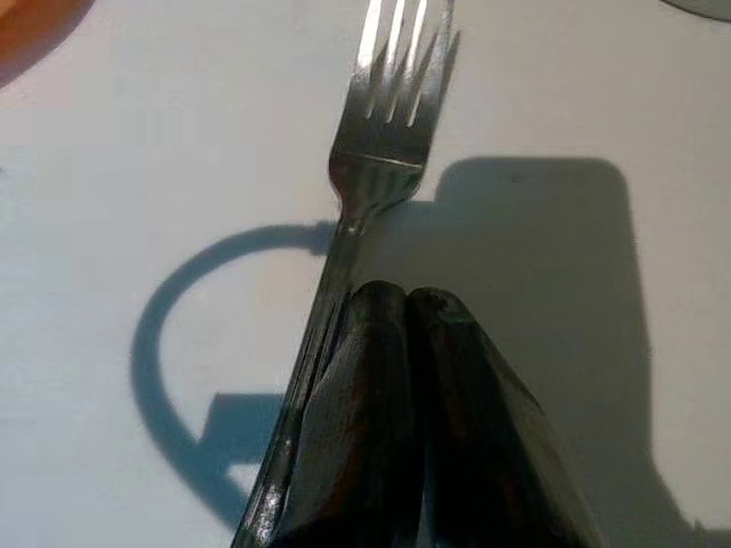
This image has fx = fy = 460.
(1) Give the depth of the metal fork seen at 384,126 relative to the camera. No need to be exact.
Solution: 129 millimetres.
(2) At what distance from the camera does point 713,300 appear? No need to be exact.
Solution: 113 millimetres.
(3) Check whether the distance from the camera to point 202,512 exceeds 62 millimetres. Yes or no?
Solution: Yes.
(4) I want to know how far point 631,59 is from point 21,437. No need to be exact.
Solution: 196 millimetres.
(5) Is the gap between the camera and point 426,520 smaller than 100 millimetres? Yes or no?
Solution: Yes.
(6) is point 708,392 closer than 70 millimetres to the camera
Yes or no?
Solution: No.
